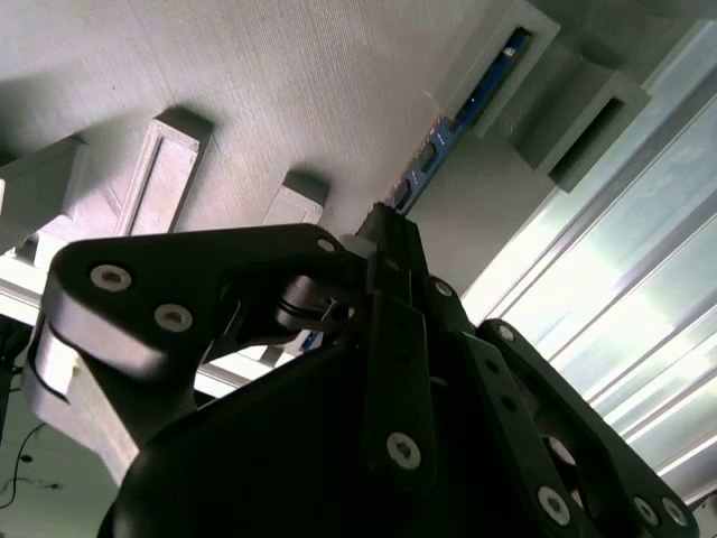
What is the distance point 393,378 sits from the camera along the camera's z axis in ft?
0.261

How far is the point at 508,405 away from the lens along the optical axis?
8.7cm

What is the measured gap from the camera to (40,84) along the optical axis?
0.495ft

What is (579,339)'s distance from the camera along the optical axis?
213mm

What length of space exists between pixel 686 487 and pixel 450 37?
30.3cm

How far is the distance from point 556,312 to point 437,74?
0.122 metres

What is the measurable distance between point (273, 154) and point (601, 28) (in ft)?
0.379

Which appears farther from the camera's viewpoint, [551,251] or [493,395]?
[551,251]

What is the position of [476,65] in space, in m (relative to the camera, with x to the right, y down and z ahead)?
(0.034, -0.056, 0.125)

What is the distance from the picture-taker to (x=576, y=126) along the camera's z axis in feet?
0.432

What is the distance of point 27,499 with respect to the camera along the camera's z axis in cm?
156.0

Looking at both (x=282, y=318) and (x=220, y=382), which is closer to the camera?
(x=282, y=318)

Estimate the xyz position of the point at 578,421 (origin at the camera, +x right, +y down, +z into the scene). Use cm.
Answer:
(5.1, 3.6, 10.1)

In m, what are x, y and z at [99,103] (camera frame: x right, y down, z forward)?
(-0.090, -0.057, 0.153)

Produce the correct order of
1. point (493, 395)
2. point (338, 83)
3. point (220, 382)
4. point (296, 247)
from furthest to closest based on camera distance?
1. point (220, 382)
2. point (338, 83)
3. point (296, 247)
4. point (493, 395)

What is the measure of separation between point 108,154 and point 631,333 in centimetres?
24.0

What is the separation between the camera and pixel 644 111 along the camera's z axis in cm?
15.7

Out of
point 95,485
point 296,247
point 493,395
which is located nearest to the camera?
point 493,395

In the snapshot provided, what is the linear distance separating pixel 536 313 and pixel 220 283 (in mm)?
162

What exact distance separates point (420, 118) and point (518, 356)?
8.7 cm

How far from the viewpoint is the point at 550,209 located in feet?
0.582

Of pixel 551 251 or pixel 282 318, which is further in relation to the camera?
pixel 551 251

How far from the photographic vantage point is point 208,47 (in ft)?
0.470
